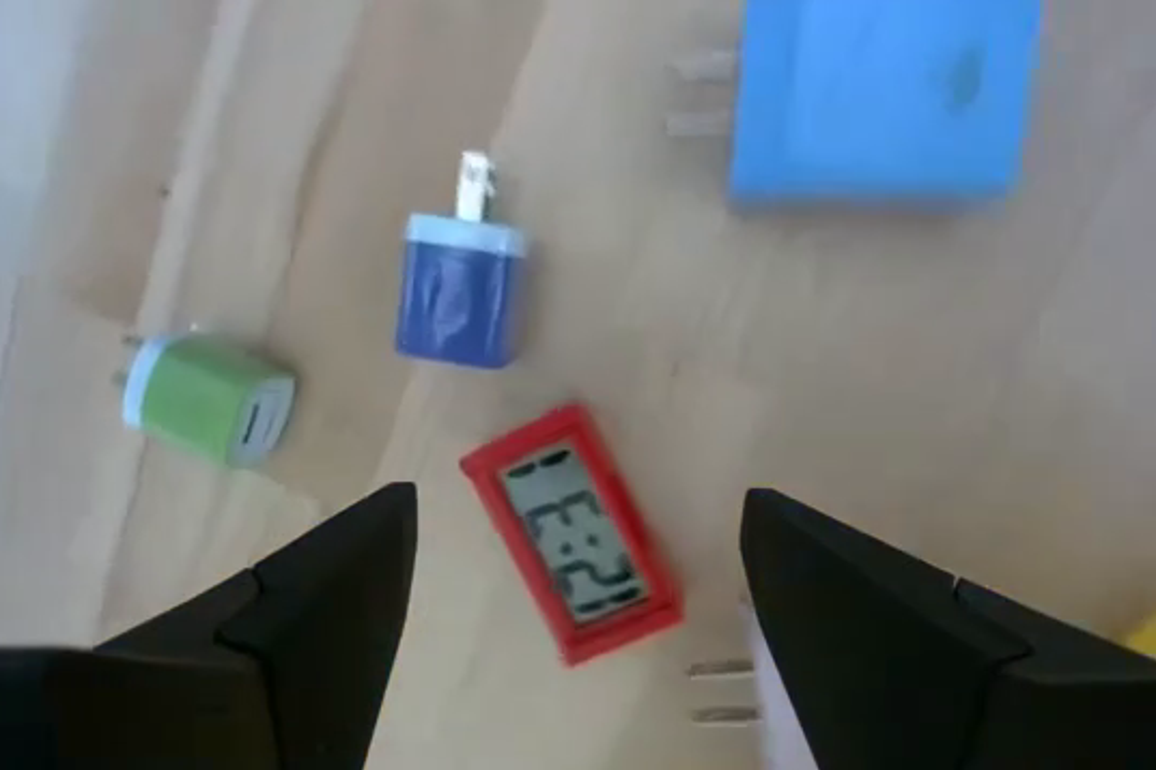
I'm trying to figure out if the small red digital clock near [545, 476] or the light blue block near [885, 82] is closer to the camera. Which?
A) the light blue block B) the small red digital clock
A
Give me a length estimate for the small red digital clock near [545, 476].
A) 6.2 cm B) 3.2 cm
A
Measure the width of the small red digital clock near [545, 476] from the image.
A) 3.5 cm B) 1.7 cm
A
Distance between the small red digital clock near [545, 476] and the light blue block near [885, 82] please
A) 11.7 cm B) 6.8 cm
A
